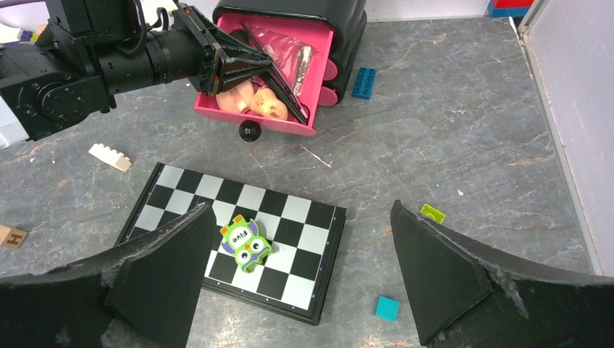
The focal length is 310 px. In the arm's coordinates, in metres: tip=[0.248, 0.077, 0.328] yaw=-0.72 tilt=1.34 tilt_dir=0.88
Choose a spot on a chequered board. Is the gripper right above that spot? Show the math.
Chequered board: at (284, 286)
Going straight down, the gripper lands at: (332, 286)
Gap right in the image: about -0.061 m
Gap up in the image: about -0.003 m
Image right, in the arm's axes = (cos(yaw), sin(yaw)) = (cos(-0.72), sin(-0.72)) = (0.752, -0.659)
Image up, in the arm's axes = (-sin(yaw), cos(yaw)) = (0.659, 0.752)
Move = gap right * image right + gap up * image up = -0.061 * (0.752, -0.659) + (-0.003) * (0.659, 0.752) = (-0.048, 0.038) m
Target = tip + move = (0.248, 0.077) + (-0.048, 0.038) = (0.200, 0.115) m
Distance to move = sqrt((-0.048)^2 + 0.038^2) = 0.061 m
Lined up (within 0.02 m)? 0.061 >= 0.02, so no
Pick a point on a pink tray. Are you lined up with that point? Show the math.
Pink tray: at (310, 32)
Going straight down, the gripper lands at: (332, 286)
Gap right in the image: about -0.011 m
Gap up in the image: about 0.320 m
Image right, in the arm's axes = (cos(yaw), sin(yaw)) = (cos(-0.72), sin(-0.72)) = (0.752, -0.659)
Image up, in the arm's axes = (-sin(yaw), cos(yaw)) = (0.659, 0.752)
Move = gap right * image right + gap up * image up = -0.011 * (0.752, -0.659) + 0.320 * (0.659, 0.752) = (0.203, 0.248) m
Target = tip + move = (0.248, 0.077) + (0.203, 0.248) = (0.451, 0.325) m
Distance to move = sqrt(0.203^2 + 0.248^2) = 0.320 m
Lined up (within 0.02 m)? 0.320 >= 0.02, so no
